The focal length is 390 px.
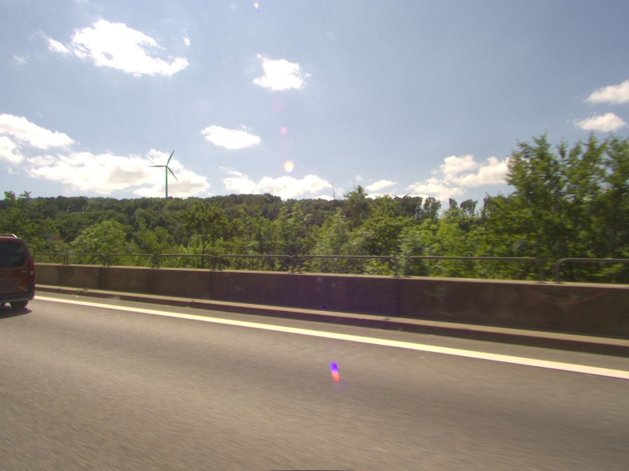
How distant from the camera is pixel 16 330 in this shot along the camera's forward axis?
6.85m

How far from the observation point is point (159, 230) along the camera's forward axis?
1154 inches

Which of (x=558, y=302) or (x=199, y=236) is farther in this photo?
(x=199, y=236)

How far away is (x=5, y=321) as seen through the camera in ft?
25.3

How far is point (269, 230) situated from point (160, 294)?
708 cm

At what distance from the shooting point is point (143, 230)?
28.1m

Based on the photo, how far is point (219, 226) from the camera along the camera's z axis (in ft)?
69.5

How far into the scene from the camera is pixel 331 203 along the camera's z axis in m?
20.3

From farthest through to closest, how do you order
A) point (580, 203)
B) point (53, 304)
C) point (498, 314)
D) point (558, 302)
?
point (580, 203) > point (53, 304) > point (498, 314) > point (558, 302)

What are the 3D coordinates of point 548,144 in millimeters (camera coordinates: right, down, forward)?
(7559, -2827, 12661)

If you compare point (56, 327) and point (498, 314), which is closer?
point (498, 314)

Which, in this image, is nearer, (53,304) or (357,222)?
(53,304)

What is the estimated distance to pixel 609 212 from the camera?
10.1m

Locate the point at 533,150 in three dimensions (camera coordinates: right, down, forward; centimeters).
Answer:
(715, -268, 1282)

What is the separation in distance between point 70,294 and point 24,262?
360 centimetres

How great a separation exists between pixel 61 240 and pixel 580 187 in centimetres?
4424

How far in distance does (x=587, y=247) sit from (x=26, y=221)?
142 ft

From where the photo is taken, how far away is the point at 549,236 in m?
12.7

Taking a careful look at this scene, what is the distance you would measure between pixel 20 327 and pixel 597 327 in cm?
994

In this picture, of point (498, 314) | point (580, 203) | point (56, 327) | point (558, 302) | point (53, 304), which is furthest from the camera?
point (580, 203)

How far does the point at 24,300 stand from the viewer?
8.45m

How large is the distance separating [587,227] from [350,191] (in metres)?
12.1

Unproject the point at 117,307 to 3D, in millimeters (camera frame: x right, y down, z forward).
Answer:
(-4848, 1716, 9370)
